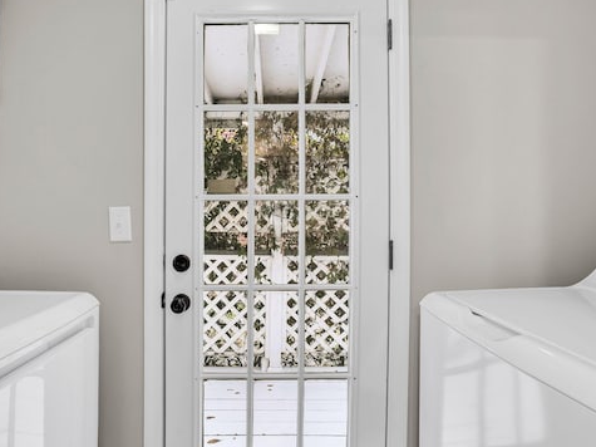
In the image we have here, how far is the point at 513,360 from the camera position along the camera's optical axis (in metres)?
0.90

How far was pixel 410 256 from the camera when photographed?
5.11 ft

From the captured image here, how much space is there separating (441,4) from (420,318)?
111 cm

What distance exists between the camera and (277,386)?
155 centimetres

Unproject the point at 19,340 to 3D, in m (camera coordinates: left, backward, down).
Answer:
(0.64, -0.96, 0.27)

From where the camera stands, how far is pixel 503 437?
92 centimetres

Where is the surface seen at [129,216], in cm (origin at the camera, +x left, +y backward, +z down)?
(61, -151, -3)

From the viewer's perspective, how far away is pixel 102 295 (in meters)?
1.51

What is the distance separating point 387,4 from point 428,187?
2.22 ft

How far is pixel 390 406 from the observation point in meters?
1.56

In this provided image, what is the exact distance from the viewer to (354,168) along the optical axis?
154 cm

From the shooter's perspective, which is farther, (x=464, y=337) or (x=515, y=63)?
(x=515, y=63)

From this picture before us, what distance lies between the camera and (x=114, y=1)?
1.49m

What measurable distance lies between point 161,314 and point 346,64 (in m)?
1.13

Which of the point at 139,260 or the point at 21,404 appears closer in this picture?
the point at 21,404

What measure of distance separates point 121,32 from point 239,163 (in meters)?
0.64

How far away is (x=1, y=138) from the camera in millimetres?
1494

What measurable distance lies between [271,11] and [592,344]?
1361 mm

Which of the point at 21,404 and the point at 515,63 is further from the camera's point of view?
the point at 515,63

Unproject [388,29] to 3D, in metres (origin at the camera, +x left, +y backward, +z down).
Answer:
(-0.32, -1.54, -0.70)

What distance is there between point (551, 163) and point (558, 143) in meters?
0.08
